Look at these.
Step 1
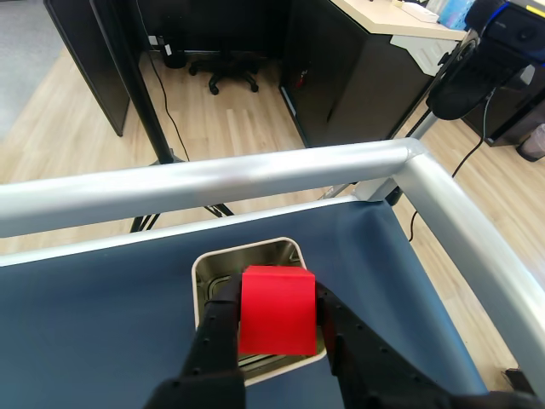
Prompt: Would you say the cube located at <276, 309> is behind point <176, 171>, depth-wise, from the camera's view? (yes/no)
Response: no

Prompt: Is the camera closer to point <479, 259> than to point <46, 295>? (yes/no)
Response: yes

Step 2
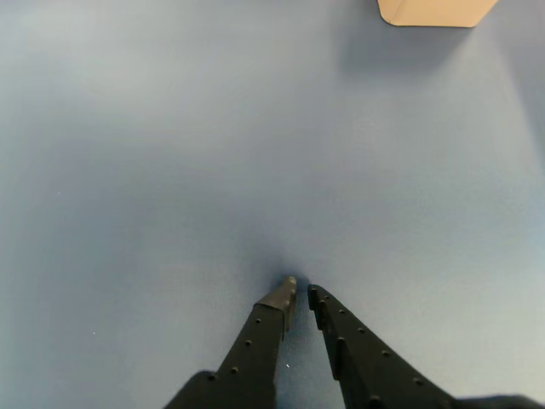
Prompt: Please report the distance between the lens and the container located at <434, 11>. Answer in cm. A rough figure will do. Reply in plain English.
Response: The z-distance from the camera to the container located at <434, 11> is 13 cm.

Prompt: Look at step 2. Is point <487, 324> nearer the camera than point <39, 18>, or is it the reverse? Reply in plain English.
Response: Checking point <487, 324> against point <39, 18>, the one with less depth is point <487, 324>.

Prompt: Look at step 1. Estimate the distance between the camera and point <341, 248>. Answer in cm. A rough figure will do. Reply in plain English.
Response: From the look of it, point <341, 248> is 25 cm from the camera.

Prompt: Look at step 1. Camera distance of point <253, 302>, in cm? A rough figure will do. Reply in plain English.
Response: From the lens, point <253, 302> is about 11 cm away.

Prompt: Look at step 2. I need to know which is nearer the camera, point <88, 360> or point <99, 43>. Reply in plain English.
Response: Between point <88, 360> and point <99, 43>, the one more in the foreground is point <88, 360>.

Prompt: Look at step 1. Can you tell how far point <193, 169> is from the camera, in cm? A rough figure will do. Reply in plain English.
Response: Point <193, 169> has a depth from the camera of 18 cm.

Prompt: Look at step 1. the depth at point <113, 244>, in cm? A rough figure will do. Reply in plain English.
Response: The distance from the camera to point <113, 244> comes out to 24 cm.

